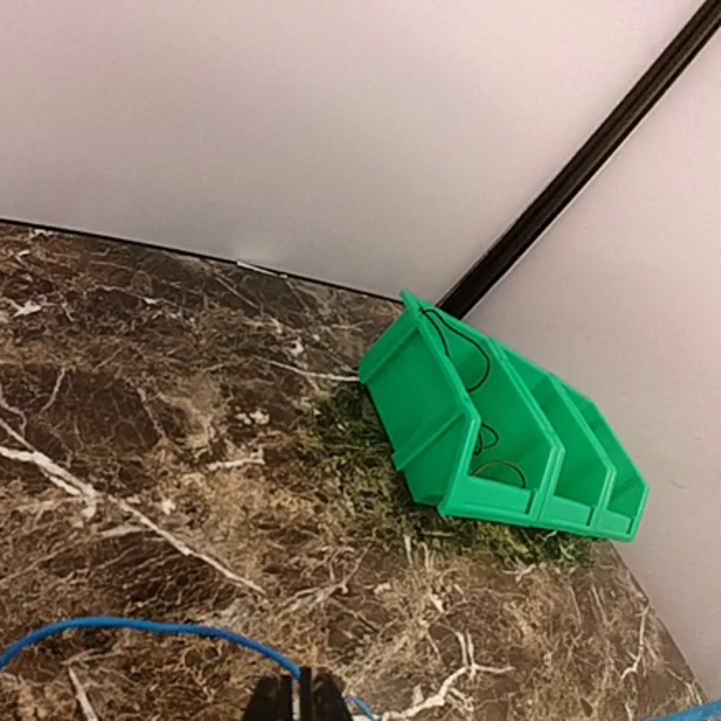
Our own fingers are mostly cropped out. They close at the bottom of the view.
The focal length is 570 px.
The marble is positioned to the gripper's left.
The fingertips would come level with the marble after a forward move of 161 millimetres.
